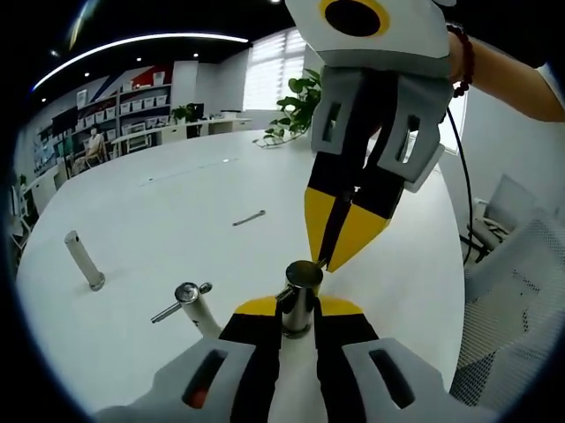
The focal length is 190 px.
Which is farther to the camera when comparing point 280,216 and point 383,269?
point 280,216

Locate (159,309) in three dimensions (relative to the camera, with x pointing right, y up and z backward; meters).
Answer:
(-0.116, -0.081, -0.113)

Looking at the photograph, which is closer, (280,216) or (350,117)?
(350,117)

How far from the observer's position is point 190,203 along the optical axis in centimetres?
26.8

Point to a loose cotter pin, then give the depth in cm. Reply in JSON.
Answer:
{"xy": [249, 218], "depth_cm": 24.7}

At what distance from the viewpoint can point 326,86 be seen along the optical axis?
0.095m

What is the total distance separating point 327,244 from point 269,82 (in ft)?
12.760

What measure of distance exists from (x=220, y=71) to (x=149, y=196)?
5.685 m

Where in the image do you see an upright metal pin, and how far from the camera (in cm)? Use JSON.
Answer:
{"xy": [300, 289], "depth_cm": 8.9}

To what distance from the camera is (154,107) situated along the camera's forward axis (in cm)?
311.2

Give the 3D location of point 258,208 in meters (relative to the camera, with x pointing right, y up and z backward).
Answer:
(-0.054, 0.010, -0.273)

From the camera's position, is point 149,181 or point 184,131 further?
point 184,131

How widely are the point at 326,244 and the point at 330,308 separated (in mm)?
39

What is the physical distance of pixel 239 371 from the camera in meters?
0.042

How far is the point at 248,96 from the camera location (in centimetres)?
344.4

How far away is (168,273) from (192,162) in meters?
0.413

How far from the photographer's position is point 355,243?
95 millimetres

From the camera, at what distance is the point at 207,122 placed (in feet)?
8.503

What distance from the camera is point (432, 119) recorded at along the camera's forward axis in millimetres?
64
